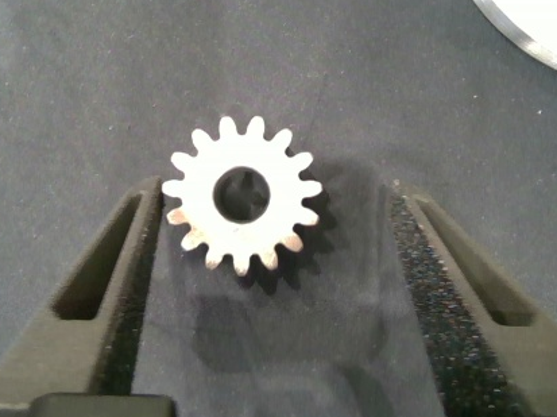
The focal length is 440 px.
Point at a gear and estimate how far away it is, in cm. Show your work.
Position in the image: (236, 238)
Edges: (218, 139), (274, 267)
Size in pixels = √((274 - 218)² + (267 - 139)²) = 140 px
Real size ≈ 3.7 cm
Depth = focal length · real size / size in pixels = 440 · 3.7 / 140 = 11.6 cm
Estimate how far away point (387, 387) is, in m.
0.14
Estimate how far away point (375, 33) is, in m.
0.14
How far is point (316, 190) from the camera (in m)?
0.11
